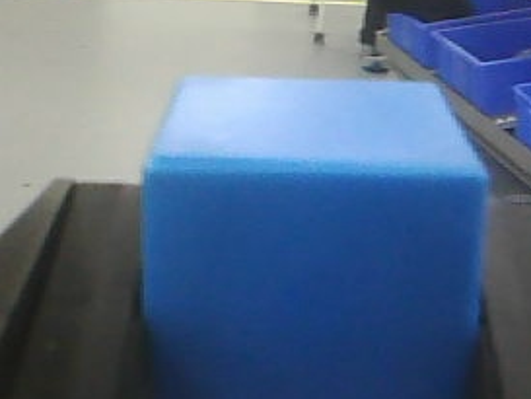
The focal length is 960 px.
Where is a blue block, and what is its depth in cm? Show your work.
Location: (316, 209)
Edge pixels: (145, 273), (480, 278)
Size in the image = √((480 - 145)² + (278 - 273)²) = 335 px
Physical size ≈ 3.2 cm
Depth = focal length × physical size / size in the image = 960 × 3.2 / 335 = 9.2 cm
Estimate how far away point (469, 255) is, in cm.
9.1
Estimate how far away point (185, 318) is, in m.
0.09
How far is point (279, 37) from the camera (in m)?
3.94
